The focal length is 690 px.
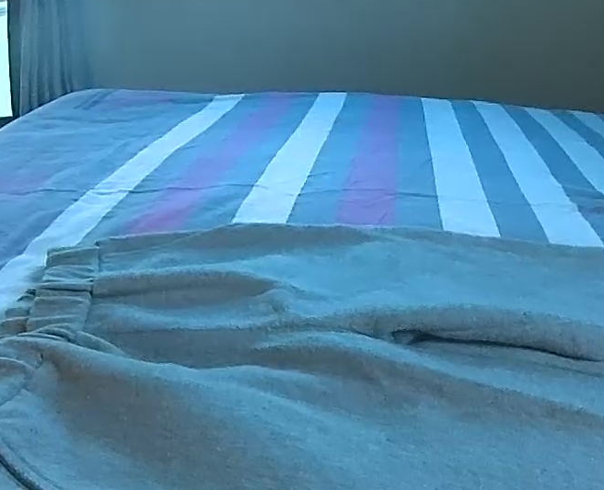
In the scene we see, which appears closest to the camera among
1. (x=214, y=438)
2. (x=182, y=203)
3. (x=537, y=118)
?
(x=214, y=438)

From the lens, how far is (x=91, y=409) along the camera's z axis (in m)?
0.347

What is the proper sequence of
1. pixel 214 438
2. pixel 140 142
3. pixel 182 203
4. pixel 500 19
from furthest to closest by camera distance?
1. pixel 500 19
2. pixel 140 142
3. pixel 182 203
4. pixel 214 438

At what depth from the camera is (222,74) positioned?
2113 mm

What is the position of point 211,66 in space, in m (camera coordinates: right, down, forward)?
(-0.294, -0.560, 2.106)

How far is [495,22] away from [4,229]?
1780 mm

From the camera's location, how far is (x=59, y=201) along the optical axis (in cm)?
73.0

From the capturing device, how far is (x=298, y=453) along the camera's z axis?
321 millimetres

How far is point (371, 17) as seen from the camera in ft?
6.743

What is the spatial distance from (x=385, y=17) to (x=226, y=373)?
1869 millimetres

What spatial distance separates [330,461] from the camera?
1.047ft

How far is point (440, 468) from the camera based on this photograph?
0.321 m

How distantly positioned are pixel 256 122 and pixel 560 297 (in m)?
0.691

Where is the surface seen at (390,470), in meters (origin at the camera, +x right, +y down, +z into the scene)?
(0.042, 0.108, 0.319)

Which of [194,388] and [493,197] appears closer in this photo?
[194,388]

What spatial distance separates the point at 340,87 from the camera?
2.115 meters

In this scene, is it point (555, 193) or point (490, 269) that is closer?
point (490, 269)

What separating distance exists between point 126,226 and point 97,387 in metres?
0.312

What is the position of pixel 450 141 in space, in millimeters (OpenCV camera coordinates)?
(219, -160, 1022)

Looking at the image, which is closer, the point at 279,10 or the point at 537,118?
the point at 537,118

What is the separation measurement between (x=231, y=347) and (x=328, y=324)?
6.2cm

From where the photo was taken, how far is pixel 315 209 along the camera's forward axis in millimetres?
684

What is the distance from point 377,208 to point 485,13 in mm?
1584
